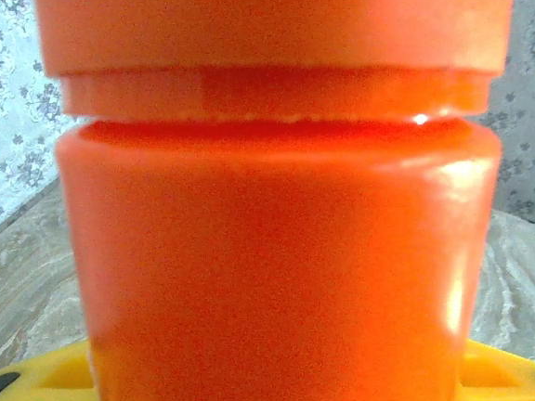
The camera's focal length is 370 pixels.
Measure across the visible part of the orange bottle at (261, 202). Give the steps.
True size ~ 6.1 cm
Opposite edges: (67, 202), (490, 202)
Size in the image = 490 - 67 = 423 px
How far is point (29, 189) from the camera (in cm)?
45.6
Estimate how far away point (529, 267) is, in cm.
48.5
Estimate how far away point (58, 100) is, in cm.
45.7
